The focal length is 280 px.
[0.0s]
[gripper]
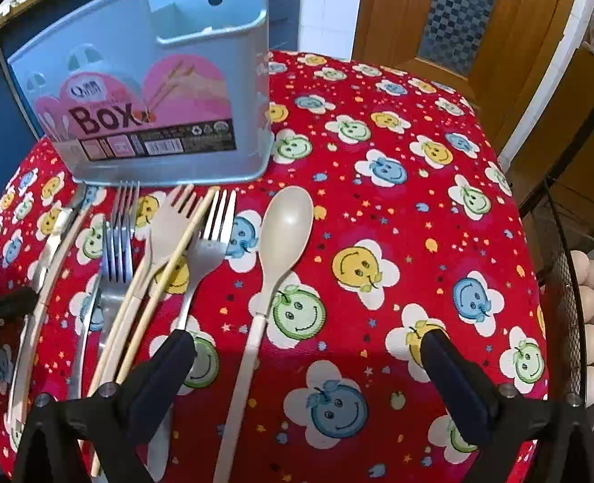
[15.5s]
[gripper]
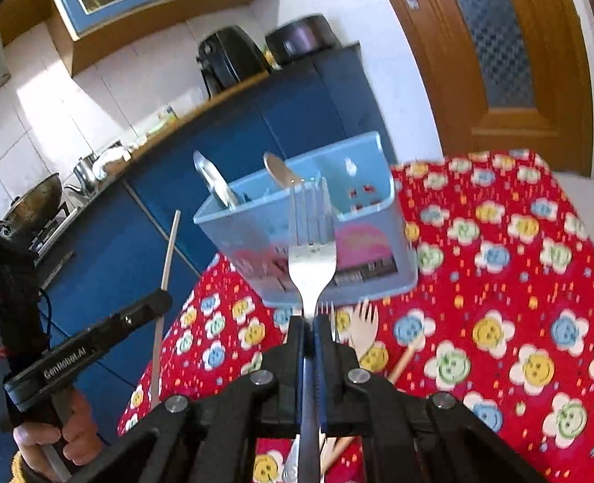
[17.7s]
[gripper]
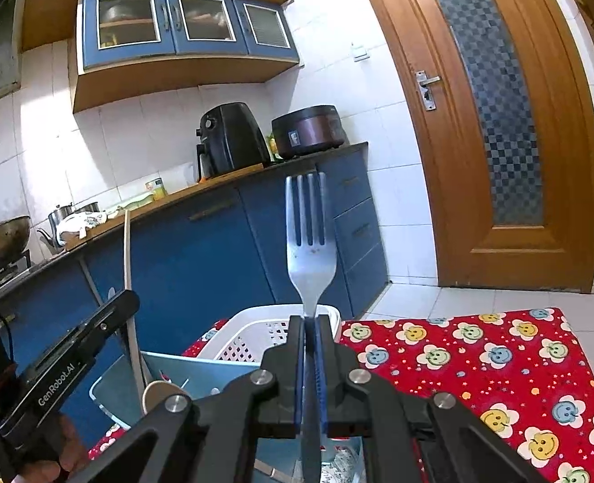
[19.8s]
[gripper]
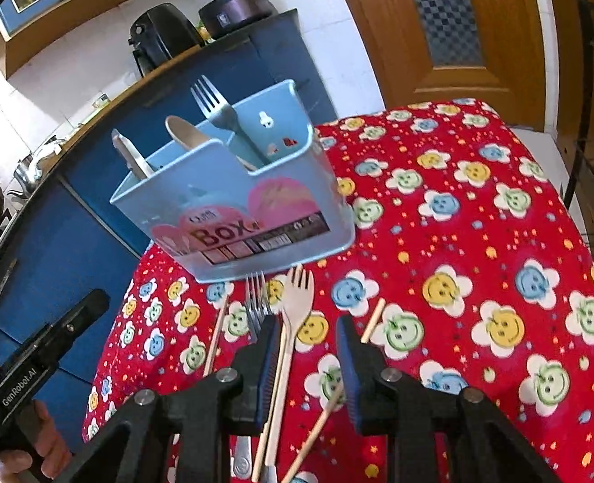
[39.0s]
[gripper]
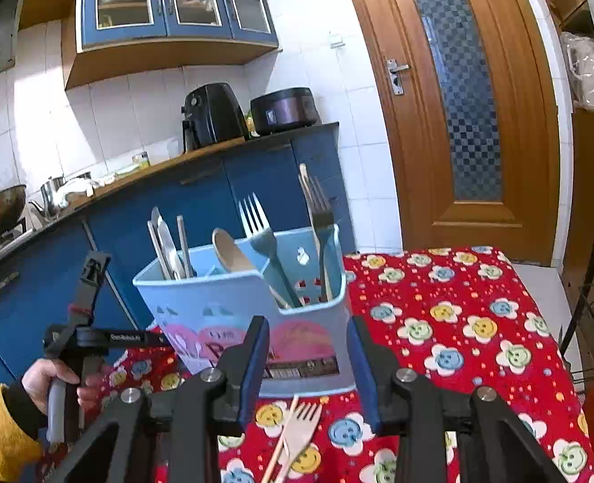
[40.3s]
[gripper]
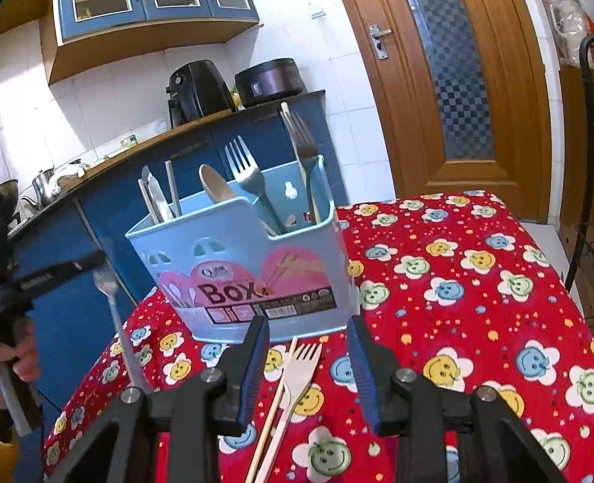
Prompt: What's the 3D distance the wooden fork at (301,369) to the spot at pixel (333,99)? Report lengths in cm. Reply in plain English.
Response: Roughly 142.7 cm.

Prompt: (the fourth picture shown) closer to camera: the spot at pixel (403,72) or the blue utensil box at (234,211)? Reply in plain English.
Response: Looks like the blue utensil box at (234,211).

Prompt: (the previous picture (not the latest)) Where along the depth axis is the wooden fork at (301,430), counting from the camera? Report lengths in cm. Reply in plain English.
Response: Looks like 19.5 cm.

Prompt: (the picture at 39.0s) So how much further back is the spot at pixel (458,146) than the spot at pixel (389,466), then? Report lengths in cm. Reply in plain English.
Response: It's 93.0 cm deeper.

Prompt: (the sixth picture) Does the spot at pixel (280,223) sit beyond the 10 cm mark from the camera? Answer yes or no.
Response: Yes.

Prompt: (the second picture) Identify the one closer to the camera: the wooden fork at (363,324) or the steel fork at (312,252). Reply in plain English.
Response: The steel fork is nearer the lens.

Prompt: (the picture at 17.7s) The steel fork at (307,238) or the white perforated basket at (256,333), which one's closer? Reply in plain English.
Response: the steel fork

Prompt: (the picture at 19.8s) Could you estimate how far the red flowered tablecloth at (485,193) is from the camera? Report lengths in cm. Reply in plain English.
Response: The camera is 21.3 cm from the red flowered tablecloth at (485,193).

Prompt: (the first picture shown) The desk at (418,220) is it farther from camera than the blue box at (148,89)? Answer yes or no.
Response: Yes.

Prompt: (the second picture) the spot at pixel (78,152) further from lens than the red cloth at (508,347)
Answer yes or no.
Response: Yes.

